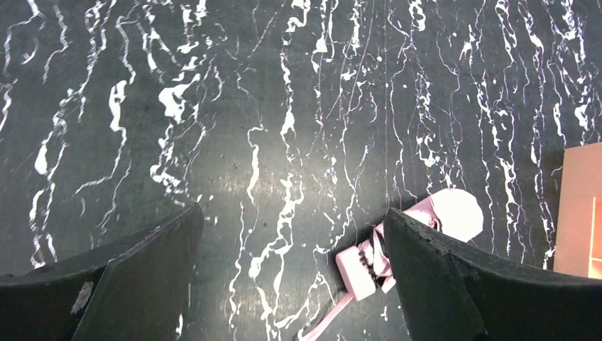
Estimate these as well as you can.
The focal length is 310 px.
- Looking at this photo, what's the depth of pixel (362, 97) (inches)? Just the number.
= 15.1
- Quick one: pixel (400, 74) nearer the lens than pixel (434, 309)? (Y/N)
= N
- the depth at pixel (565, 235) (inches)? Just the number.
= 16.7
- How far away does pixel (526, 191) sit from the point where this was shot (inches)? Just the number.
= 17.0
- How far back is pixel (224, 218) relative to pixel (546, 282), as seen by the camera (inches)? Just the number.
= 10.4
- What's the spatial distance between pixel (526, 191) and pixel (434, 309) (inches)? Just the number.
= 17.4
